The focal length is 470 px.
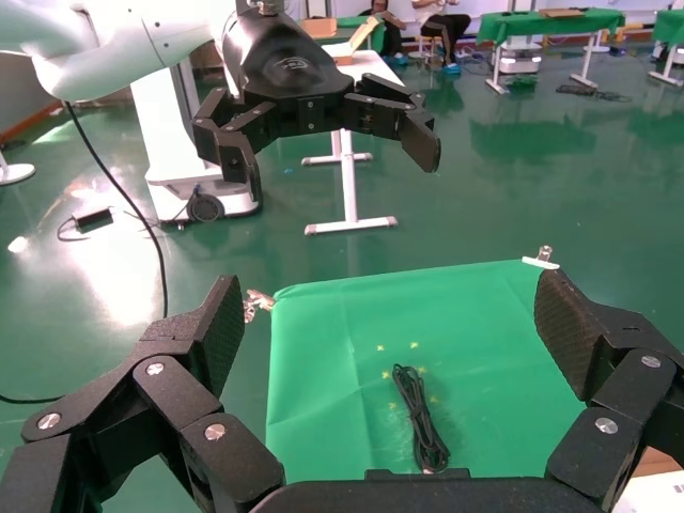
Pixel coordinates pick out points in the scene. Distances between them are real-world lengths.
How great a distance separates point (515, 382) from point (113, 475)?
0.716m

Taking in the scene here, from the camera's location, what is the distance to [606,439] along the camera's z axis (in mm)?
75

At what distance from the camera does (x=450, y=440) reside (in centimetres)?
63.8

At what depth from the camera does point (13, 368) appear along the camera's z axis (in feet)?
3.900

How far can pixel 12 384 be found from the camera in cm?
114.1

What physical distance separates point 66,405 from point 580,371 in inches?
4.70

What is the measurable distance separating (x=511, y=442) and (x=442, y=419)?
0.097m

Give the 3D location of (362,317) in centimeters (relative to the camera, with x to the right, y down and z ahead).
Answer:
(3.9, 11.4, 86.2)

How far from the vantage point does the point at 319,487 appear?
68 millimetres

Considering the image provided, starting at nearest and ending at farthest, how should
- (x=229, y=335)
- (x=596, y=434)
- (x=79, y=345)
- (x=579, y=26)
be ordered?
1. (x=596, y=434)
2. (x=229, y=335)
3. (x=79, y=345)
4. (x=579, y=26)

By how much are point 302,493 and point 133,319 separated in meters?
1.392

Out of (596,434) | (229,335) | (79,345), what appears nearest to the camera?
(596,434)

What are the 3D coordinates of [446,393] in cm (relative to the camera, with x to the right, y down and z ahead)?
(16.0, 21.1, 70.6)

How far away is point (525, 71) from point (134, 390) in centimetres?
354.0

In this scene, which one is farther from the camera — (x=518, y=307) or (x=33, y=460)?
(x=518, y=307)

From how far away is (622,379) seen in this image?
0.298ft

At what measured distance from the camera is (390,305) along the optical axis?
0.891 metres

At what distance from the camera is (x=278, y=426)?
67.5 centimetres

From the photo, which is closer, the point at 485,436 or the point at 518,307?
the point at 485,436

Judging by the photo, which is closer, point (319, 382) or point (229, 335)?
point (229, 335)

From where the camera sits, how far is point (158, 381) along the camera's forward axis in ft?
0.318

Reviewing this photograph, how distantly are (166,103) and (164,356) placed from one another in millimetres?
1636

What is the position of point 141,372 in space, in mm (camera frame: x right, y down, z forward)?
(-42, 25, 100)
